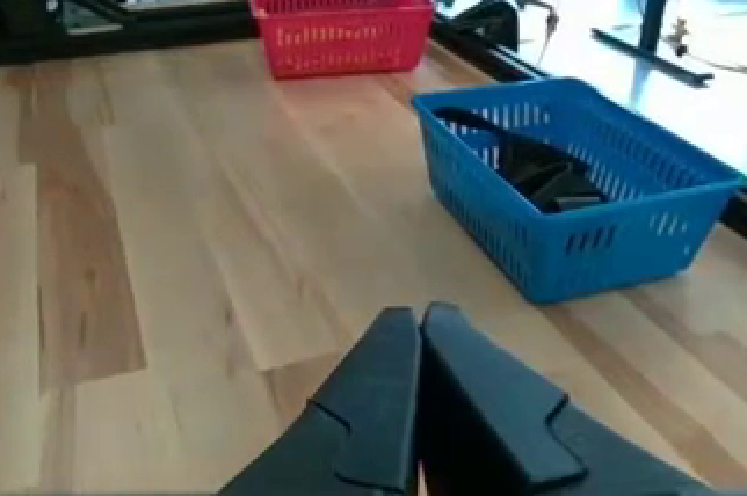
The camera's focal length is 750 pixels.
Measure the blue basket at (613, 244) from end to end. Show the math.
True size ≈ 16.0 cm
Edge pixels: (417, 110), (686, 266)
Apparent size = √((686 - 417)² + (266 - 110)²) = 311 px
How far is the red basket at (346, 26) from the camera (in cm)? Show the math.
True size ≈ 13.9 cm
Edge pixels: (260, 32), (429, 22)
Apparent size = √((429 - 260)² + (32 - 22)²) = 169 px
Depth = focal length · true size / apparent size = 750 · 13.9 / 169 = 61.7 cm
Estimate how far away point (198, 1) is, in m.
0.799
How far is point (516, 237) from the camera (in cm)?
34.9
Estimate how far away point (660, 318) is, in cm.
34.8
